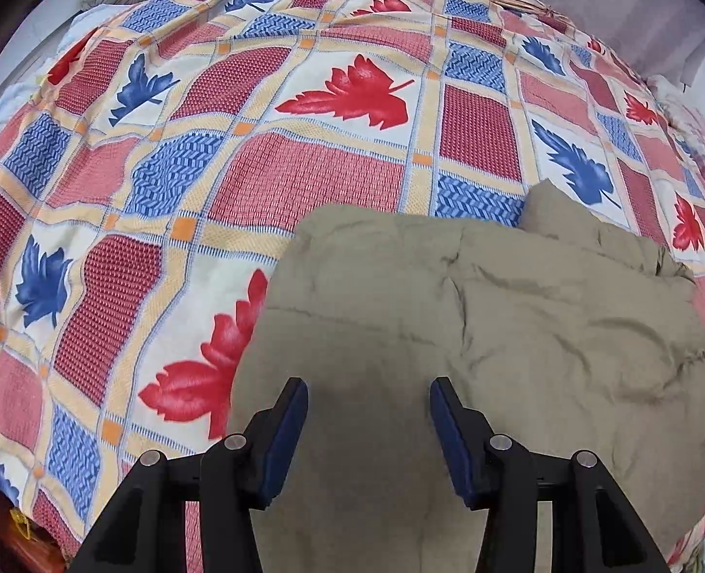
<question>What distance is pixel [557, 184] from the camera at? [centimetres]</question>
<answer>26.6 cm.</answer>
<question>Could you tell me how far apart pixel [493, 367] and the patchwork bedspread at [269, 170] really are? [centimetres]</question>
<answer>21.9 cm</answer>
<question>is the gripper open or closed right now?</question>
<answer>the gripper is open, with a wide gap between its two fingers.</answer>
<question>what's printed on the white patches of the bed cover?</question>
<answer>red and blue leaves</answer>
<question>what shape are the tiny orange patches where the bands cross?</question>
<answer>they're small squares.</answer>
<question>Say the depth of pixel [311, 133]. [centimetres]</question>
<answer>Around 25.3 cm.</answer>
